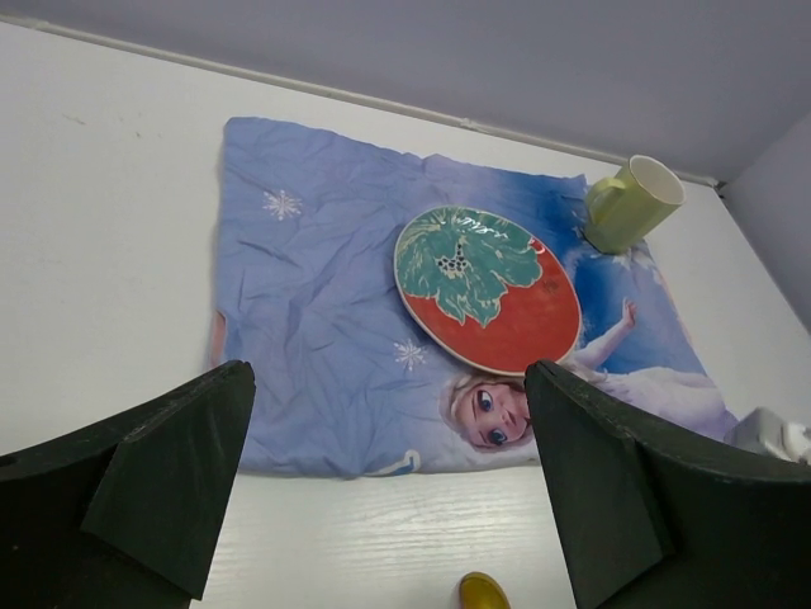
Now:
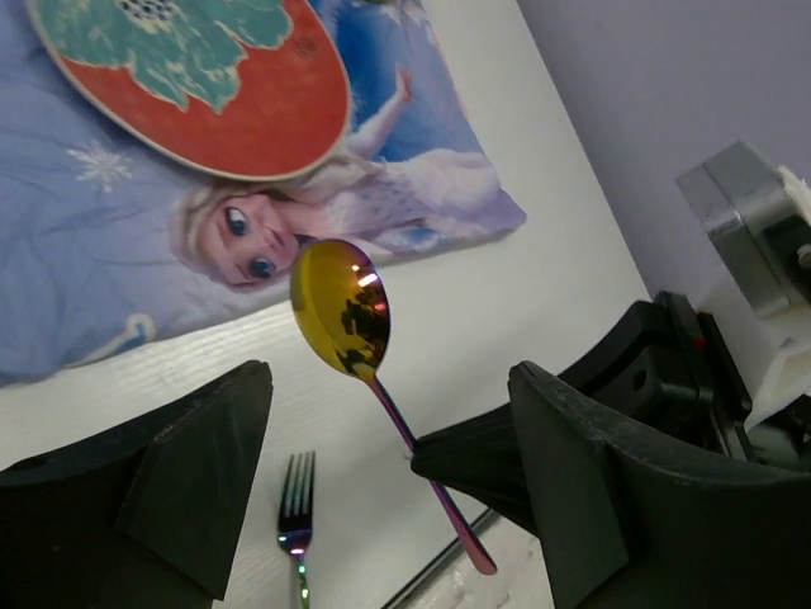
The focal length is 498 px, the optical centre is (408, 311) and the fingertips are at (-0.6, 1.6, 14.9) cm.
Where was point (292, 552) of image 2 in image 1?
out of view
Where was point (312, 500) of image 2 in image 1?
out of view
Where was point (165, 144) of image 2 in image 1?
[448, 343]
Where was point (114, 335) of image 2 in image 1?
[396, 461]
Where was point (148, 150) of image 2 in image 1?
[438, 347]
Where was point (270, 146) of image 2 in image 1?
[516, 352]
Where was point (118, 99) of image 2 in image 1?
[427, 316]
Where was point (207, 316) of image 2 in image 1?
[454, 464]
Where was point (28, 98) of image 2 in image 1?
[381, 313]
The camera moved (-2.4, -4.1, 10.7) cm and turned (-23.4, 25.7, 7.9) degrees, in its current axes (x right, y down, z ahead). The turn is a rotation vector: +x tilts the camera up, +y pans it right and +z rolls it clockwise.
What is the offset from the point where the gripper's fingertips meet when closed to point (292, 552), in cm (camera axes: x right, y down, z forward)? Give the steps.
In image 1: out of view, so can't triangulate
Depth by eye ~ 29.4 cm
Right of the camera ~ -7.0 cm
Down from the camera ~ 14.4 cm
Offset = (right, down, depth) - fingertips = (-7.0, 14.4, 29.4) - (-0.6, 1.6, 14.9) = (-6.4, 12.8, 14.5) cm
Between the fingers? no
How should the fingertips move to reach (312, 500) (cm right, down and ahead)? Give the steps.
In image 1: out of view, so can't triangulate
Depth by eye ~ 31.0 cm
Right of the camera = (x - centre x) * depth / focal length = (312 - 408) * 31.0 / 498 = -6.0 cm
Down from the camera = (y - centre y) * depth / focal length = (500 - 311) * 31.0 / 498 = 11.8 cm
Offset = (right, down, depth) - fingertips = (-6.0, 11.8, 31.0) - (-0.6, 1.6, 14.9) = (-5.4, 10.2, 16.1) cm
Between the fingers? no
